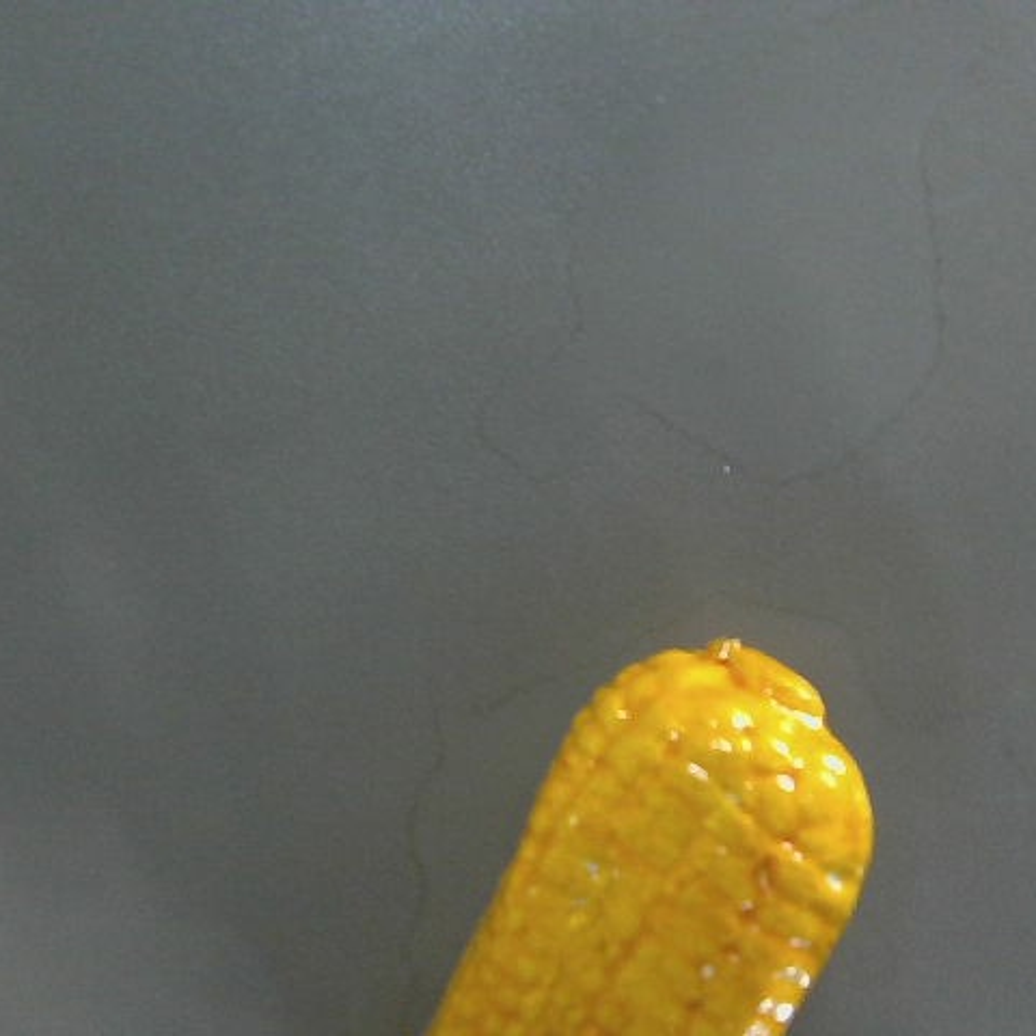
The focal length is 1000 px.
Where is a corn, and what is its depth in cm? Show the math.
Location: (678, 896)
Opposite edges: (532, 814), (826, 953)
Size in the image = √((826 − 532)² + (953 − 814)²) = 325 px
Actual size ≈ 4.3 cm
Distance = focal length × actual size / size in the image = 1000 × 4.3 / 325 = 13.2 cm
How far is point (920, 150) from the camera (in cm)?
16.8
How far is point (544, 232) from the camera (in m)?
0.166
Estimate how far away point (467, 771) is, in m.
0.166
